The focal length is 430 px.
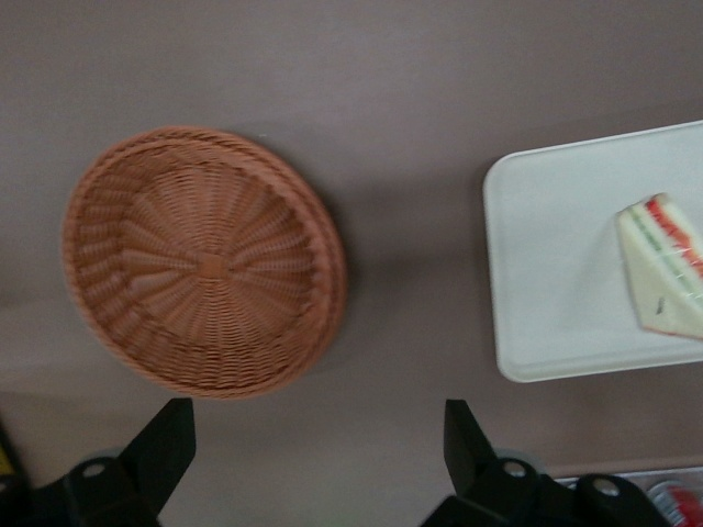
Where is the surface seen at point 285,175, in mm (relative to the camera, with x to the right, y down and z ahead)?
(-63, -86, 387)

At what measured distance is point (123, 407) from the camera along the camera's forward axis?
558mm

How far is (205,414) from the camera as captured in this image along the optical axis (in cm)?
55.3

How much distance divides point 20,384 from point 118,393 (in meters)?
0.131

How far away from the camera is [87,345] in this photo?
530 millimetres

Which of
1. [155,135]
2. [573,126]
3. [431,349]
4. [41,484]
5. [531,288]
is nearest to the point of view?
[155,135]

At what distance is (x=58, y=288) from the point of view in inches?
19.89

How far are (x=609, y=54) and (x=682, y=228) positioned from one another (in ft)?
0.611

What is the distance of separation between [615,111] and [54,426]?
2.536 feet

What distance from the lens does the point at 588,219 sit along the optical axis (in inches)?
17.43

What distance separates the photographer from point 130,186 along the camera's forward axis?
1.425ft

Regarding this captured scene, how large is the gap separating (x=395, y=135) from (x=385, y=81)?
5.1 centimetres

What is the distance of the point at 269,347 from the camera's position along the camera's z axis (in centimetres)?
49.2

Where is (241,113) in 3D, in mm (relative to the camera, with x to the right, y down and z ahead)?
(-114, -157, 428)

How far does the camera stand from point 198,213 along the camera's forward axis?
0.451 m

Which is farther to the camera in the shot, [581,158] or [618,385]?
[618,385]

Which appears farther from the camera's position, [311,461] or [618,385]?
[311,461]

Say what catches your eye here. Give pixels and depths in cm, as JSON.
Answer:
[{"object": "tray", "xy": [549, 254], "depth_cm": 45.7}, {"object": "basket", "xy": [204, 262], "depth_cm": 47.0}]
